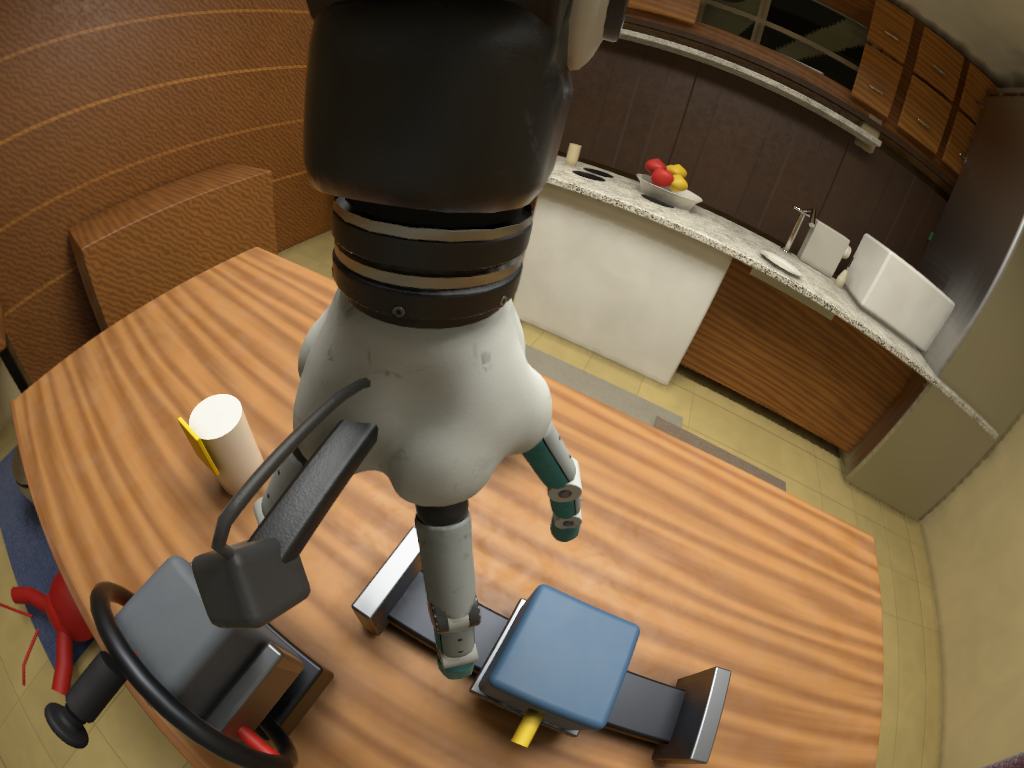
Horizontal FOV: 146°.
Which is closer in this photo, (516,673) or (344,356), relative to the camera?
(344,356)

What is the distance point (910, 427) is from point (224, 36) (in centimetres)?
446.7

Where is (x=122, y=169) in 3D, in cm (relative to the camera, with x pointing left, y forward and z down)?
(201.5, 115.6, -111.0)

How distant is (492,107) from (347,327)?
0.073 m

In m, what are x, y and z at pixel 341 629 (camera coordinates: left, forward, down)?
(0.185, 0.353, 0.266)

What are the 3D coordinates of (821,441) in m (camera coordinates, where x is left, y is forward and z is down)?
(-2.078, 2.127, 0.386)

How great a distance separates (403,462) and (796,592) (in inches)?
26.35

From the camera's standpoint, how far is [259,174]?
1.618 m

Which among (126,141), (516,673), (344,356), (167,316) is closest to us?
(344,356)

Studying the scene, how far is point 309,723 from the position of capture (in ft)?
0.870

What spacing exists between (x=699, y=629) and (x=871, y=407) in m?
2.324

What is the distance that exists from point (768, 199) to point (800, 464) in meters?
1.691

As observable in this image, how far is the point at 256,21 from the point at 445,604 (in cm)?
289.9

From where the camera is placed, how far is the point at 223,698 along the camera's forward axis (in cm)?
15.3

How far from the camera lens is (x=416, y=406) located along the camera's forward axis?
4.52 inches

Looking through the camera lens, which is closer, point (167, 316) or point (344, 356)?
point (344, 356)

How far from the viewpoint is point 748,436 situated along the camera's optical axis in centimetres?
201.5

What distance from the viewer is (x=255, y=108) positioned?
67.80 inches

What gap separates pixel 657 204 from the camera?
181.3 cm

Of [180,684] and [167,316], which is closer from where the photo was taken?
[180,684]

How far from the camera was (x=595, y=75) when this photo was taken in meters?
2.101

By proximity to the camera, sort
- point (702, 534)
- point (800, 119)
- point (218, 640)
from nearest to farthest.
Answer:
point (218, 640) → point (702, 534) → point (800, 119)

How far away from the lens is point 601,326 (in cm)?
216.2
